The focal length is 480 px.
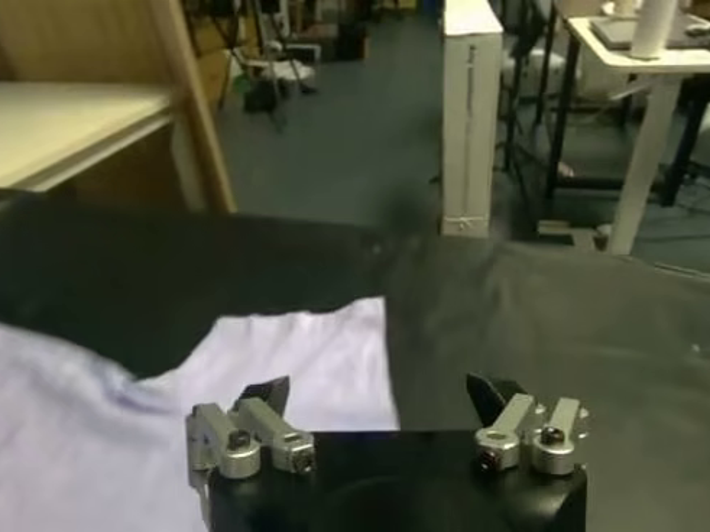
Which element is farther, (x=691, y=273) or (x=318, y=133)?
(x=318, y=133)

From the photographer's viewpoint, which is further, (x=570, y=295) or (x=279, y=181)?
(x=279, y=181)

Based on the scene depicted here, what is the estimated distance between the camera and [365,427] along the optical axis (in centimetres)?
32.6

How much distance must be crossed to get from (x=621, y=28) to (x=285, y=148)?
2103 mm

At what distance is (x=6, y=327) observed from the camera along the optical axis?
0.439 meters

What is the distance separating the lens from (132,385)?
0.370 m

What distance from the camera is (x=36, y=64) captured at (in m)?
1.465

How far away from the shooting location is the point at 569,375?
1.145ft

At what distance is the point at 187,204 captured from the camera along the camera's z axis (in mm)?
1296

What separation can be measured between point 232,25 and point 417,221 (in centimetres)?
302.3

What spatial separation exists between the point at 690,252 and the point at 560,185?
1.952 ft

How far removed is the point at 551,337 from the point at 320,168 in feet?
7.970

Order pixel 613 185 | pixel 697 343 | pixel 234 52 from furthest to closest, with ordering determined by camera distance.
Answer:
pixel 234 52
pixel 613 185
pixel 697 343

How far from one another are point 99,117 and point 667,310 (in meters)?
1.080

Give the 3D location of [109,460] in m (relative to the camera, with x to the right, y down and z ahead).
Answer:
(-0.164, 0.130, 0.314)

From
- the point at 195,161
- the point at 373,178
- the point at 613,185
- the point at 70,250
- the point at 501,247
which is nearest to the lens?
the point at 501,247

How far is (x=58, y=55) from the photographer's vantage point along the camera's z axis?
1.444 meters

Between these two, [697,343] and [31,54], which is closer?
[697,343]

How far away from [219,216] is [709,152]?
251.6 centimetres

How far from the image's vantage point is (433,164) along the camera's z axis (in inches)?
103.74

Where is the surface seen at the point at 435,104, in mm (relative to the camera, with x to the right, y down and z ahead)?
(588, -1168, 3463)

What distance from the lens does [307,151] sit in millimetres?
2940

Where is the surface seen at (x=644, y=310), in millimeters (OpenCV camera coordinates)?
(245, 37, 398)
